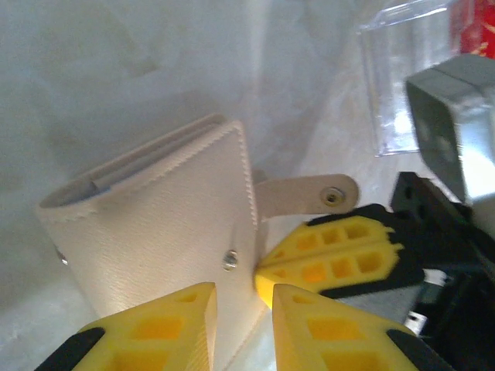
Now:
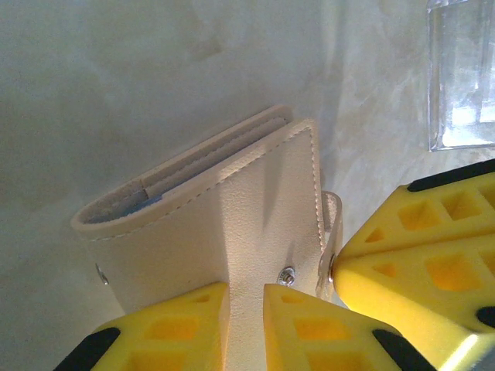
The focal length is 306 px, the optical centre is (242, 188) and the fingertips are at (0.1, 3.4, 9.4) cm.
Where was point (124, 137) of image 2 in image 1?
[72, 139]
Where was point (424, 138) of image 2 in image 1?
[369, 144]
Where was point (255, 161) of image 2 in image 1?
[190, 158]
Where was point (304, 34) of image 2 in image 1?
[235, 55]
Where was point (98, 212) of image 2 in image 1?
[53, 200]
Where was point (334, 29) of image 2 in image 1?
[264, 50]
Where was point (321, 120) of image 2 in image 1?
[258, 127]
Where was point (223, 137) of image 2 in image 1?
[162, 140]
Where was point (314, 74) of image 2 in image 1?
[247, 88]
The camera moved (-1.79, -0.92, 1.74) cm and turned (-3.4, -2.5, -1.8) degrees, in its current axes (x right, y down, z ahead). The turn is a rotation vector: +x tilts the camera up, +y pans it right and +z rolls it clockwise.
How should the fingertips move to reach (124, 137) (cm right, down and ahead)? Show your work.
Same point in image 1: (72, 139)
Lens distortion: small
With the camera's turn undone = (72, 139) rotated by (3.4, 2.5, 1.8) degrees = (89, 116)
Shift in x = 89 - 124 = -35 px
Pixels from centre = 89 - 242 = -153 px
Depth = (focal length · move right - pixels from centre · move ahead) / shift = (306 · (-1.79) - (-153) · 1.74) / (-35) = (-547.74 - (-266.22)) / (-35) = -281.52 / (-35) = 8.0 cm
Right of the camera = (x - centre x) · depth / focal length = (124 - 242) · 8.0 / 306 = -3.1 cm
Down from the camera = (y - centre y) · depth / focal length = (137 - 188) · 8.0 / 306 = -1.3 cm
Offset = (right, down, depth) - fingertips = (-3.1, -1.3, 8.0) - (0.1, 3.4, 9.4) = (-3.2, -4.7, -1.4) cm
Between the fingers? no
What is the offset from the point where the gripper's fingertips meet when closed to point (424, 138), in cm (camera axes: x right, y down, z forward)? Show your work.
Same point in image 1: (369, 144)
Lens distortion: small
With the camera's turn undone = (369, 144) rotated by (3.4, 2.5, 1.8) degrees = (388, 129)
Shift in x = 388 - 424 = -36 px
Pixels from centre = 388 - 242 = 146 px
Depth = (focal length · move right - pixels from centre · move ahead) / shift = (306 · (-1.79) - 146 · 1.74) / (-36) = (-547.74 - 254.04) / (-36) = -801.78 / (-36) = 22.3 cm
Right of the camera = (x - centre x) · depth / focal length = (424 - 242) · 22.3 / 306 = 13.3 cm
Down from the camera = (y - centre y) · depth / focal length = (138 - 188) · 22.3 / 306 = -3.6 cm
Offset = (right, down, depth) - fingertips = (13.3, -3.6, 22.3) - (0.1, 3.4, 9.4) = (13.2, -7.0, 12.9) cm
Between the fingers? no
